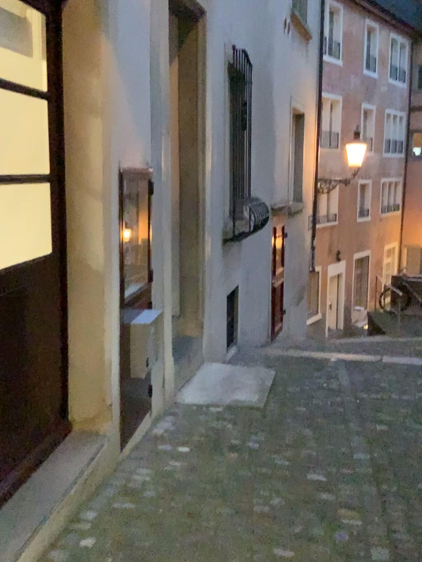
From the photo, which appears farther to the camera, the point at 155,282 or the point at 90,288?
the point at 155,282

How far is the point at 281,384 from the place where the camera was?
4945 mm

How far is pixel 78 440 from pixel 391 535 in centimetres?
149

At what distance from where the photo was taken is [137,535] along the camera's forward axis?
8.44ft

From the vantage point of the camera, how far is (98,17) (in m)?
2.85

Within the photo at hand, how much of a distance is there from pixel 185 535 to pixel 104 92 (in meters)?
1.97

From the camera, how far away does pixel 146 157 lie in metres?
3.67

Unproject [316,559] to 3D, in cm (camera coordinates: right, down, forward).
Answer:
(41, 107, 245)

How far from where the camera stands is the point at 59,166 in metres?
2.97

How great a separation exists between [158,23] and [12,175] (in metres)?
1.44

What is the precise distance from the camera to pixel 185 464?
3392mm

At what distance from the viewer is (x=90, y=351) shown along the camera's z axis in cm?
308

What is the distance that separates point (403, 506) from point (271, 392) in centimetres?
184

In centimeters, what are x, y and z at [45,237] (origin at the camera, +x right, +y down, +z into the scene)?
(-82, -21, 316)

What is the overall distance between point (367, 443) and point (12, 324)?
2265 mm

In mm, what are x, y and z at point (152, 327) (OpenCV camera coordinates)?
(-349, 278, 3829)

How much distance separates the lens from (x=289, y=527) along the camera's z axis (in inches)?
107

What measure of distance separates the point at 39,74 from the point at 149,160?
84 centimetres

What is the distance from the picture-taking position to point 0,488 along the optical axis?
2.52 m
